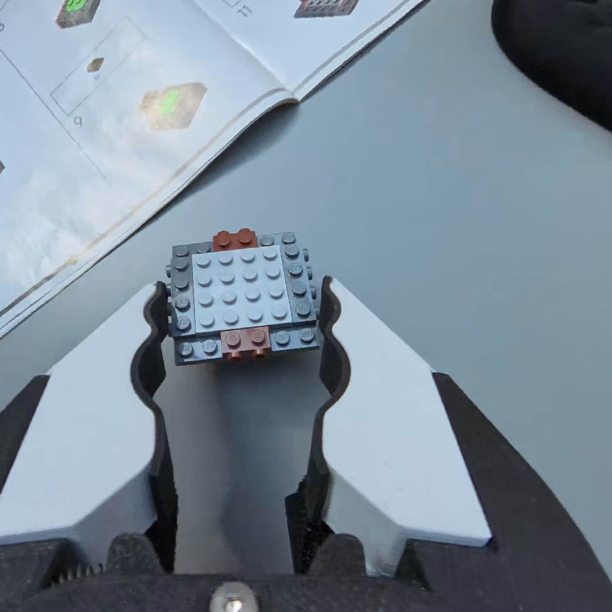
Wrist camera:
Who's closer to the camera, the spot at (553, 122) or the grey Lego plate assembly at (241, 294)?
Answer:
The grey Lego plate assembly at (241, 294)
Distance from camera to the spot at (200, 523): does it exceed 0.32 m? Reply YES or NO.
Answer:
NO
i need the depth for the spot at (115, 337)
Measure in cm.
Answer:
Approximately 9.8 cm
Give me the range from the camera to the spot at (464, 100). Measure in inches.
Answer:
Approximately 8.3 in
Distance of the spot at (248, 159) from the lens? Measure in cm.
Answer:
Approximately 19.7 cm
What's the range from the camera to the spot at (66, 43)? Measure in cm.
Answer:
Approximately 20.0 cm
